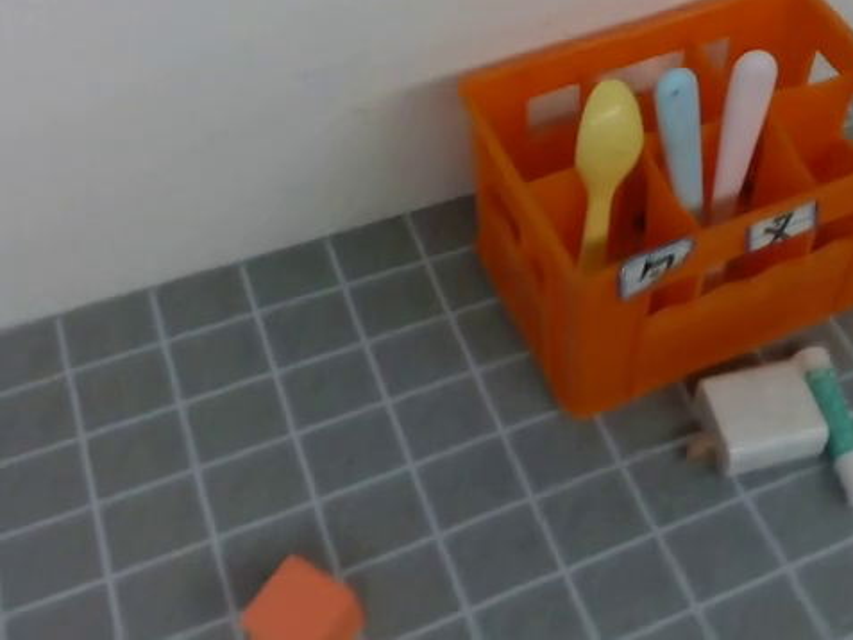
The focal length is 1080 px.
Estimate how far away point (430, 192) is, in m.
0.637
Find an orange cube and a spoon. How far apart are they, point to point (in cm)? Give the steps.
Orange cube: at (299, 605), depth ~ 45.9 cm
Spoon: at (610, 140), depth ~ 49.9 cm
Difference in the image plane ~ 24.0 cm
Depth difference = 49.9 - 45.9 = 4.0 cm
Total distance = sqrt(difference in the image plane**2 + depth difference**2) = sqrt(24.0**2 + 4.0**2) = 24.3 cm
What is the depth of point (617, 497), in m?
0.534
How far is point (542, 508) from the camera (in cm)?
52.8
